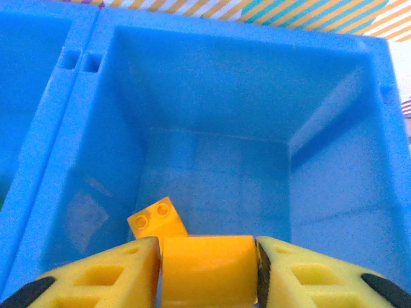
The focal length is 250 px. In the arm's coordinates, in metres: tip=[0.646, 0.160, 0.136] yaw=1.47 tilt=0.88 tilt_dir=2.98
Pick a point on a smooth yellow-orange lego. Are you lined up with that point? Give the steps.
Smooth yellow-orange lego: pixel (205, 277)
Going straight down, the gripper lands at: (206, 249)
Error right in the picture ≈ -0.001 m
Error up in the picture ≈ -0.009 m
Picture right, in the arm's axes = (cos(yaw), sin(yaw)) = (cos(1.47), sin(1.47)) = (0.101, 0.995)
Picture up, in the arm's axes = (-sin(yaw), cos(yaw)) = (-0.995, 0.101)
Move = error right × picture right + error up × picture up = -0.001 × (0.101, 0.995) + (-0.009) × (-0.995, 0.101) = (0.009, -0.002) m
Goal = tip + move = (0.646, 0.160) + (0.009, -0.002) = (0.655, 0.158) m
Length of the move = √(0.009² + (-0.002)²) = 0.009 m
Lined up (within 0.02 m)? 0.009 < 0.02, so yes
